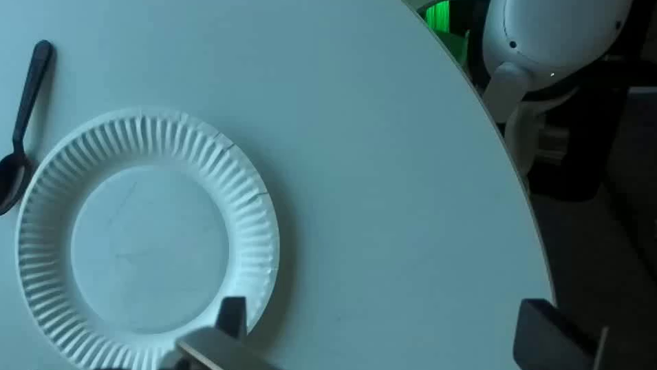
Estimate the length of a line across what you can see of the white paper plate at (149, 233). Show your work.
Real size ~ 22.5 cm
Opposite edges: (23, 293), (262, 182)
Apparent size = sqrt((262 - 23)**2 + (293 - 182)**2) = 264 px
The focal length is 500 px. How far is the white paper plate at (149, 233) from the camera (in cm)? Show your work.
Depth = focal length * real size / apparent size = 500 * 22.5 / 264 = 42.6 cm
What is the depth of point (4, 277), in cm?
45.2
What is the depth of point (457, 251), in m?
0.386
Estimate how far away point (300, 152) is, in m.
0.408
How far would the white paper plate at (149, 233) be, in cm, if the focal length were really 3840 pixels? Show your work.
Depth = focal length * real size / apparent size = 3840 * 22.5 / 264 = 327.3 cm
